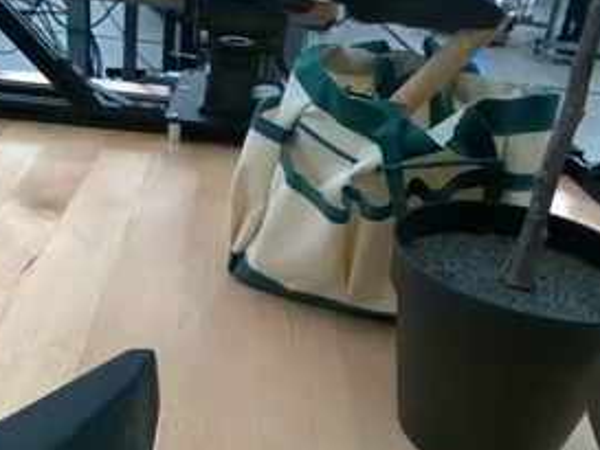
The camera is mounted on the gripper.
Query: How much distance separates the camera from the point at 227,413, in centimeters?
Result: 33.7 centimetres
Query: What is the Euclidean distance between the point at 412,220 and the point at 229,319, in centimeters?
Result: 13.1 centimetres
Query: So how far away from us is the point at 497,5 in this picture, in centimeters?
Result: 38.1 centimetres
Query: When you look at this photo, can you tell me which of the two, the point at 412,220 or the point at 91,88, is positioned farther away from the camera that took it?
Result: the point at 91,88
